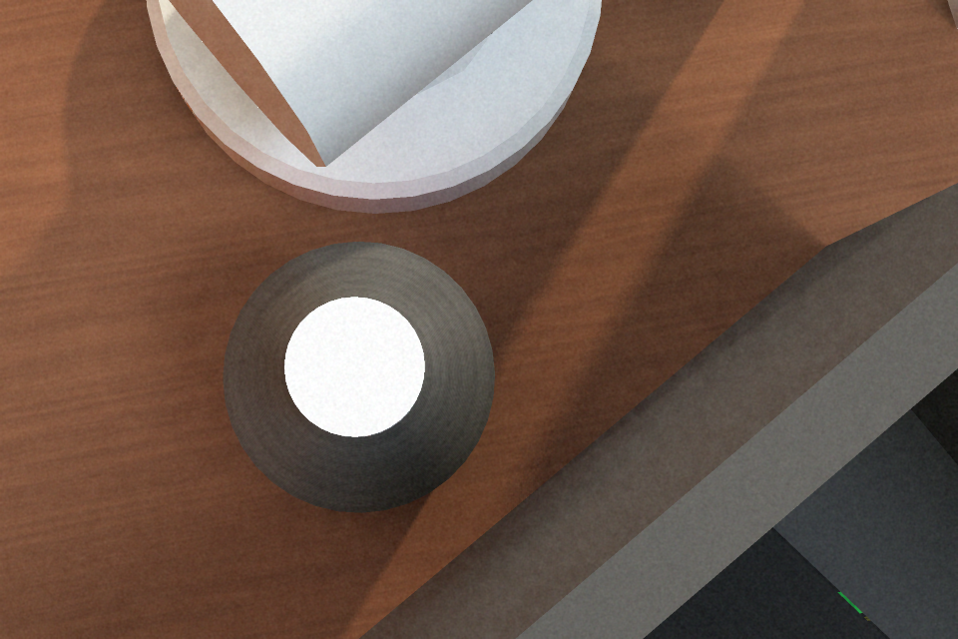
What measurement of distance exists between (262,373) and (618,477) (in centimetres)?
8.5

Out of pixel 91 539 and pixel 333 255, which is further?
pixel 91 539

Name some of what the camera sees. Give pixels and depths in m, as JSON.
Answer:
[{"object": "bottle", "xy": [358, 376], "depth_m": 0.338}]

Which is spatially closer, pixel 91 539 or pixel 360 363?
pixel 360 363

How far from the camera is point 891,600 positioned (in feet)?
1.563

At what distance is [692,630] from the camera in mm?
428

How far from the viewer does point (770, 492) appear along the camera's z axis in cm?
25.9

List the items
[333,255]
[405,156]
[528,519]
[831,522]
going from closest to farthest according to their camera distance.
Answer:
[333,255] < [528,519] < [405,156] < [831,522]

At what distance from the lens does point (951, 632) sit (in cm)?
47.7

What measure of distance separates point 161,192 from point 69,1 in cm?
6.5

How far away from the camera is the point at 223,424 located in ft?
1.554

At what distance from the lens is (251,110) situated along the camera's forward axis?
447 millimetres

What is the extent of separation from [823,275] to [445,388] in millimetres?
113

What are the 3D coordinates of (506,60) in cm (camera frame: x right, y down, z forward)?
(0.8, -7.4, 45.2)

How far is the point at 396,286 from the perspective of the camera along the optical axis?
36.8cm

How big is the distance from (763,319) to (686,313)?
0.059 m

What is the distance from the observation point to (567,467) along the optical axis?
465 mm

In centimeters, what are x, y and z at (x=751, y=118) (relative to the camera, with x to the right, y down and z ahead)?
(8.5, -6.2, 49.0)
